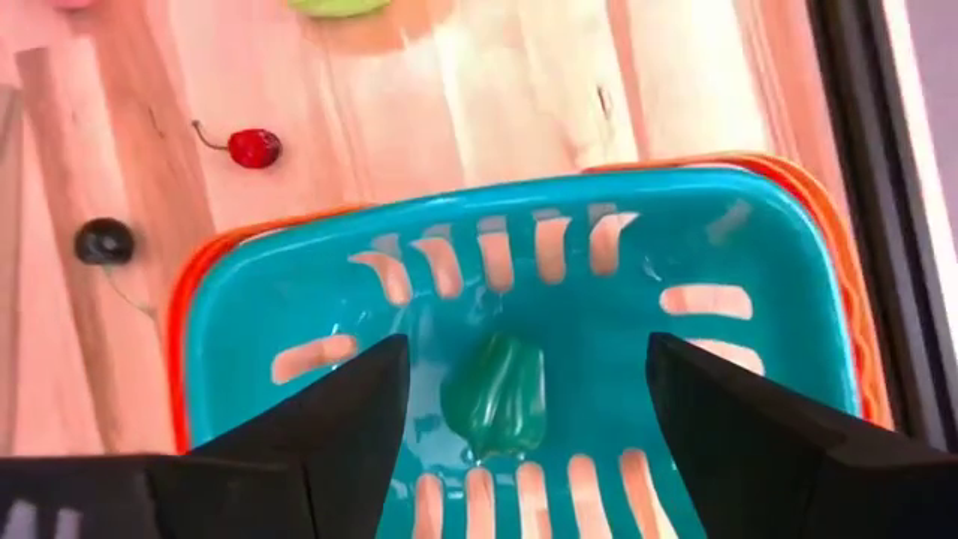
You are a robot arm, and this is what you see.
In which lateral direction, left or right, does the small red berry at (255, 147) sit relative to the gripper?

left

Is the bumpy skin at (494, 390) beyond where the jaws end up after a 3 inches advance along their pointing direction?

yes

Vertically, in the gripper's view, how far is the bumpy skin at (494, 390) from the jaws' center line in inches?

3 inches down

Determine if the end effector, advanced 10 inches along its pointing direction, would still be short of the small red berry at (255, 147).

no

Estimate the vertical offset, in the tool frame, from the end-effector axis to the small red berry at (255, 147). Give it in inches.

1 inch up

